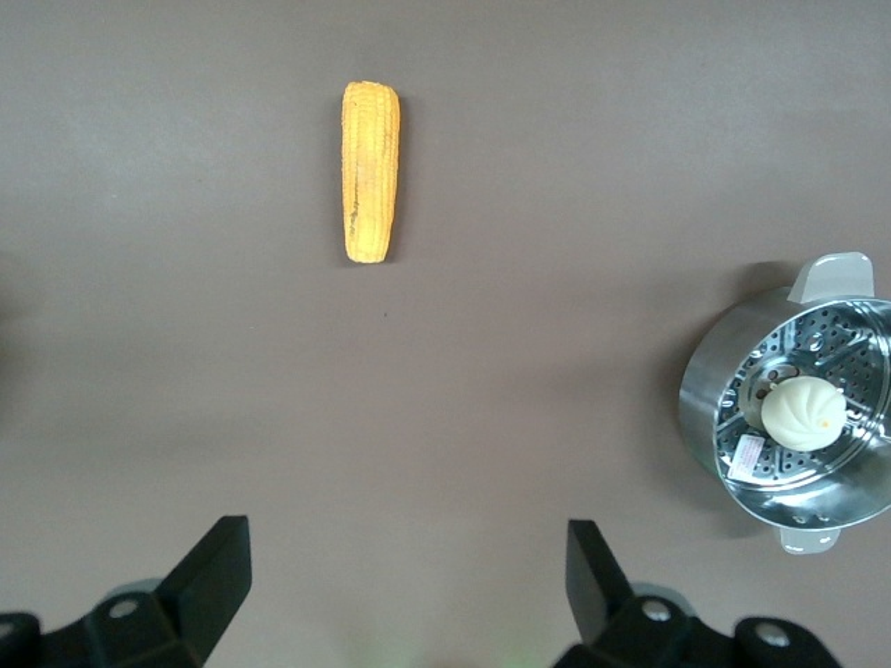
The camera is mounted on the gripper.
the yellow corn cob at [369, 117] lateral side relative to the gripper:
Left
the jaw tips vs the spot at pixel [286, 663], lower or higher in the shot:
Higher
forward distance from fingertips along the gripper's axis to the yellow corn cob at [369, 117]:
31 cm
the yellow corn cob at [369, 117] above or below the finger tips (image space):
Above
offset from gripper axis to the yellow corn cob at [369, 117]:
5 cm left; 21 cm up
